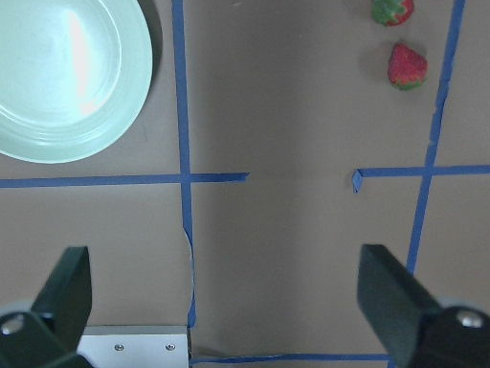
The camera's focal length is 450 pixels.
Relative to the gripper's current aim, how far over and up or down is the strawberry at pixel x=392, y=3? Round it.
Right by 14cm and up by 11cm
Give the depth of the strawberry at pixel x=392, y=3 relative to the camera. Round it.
35cm
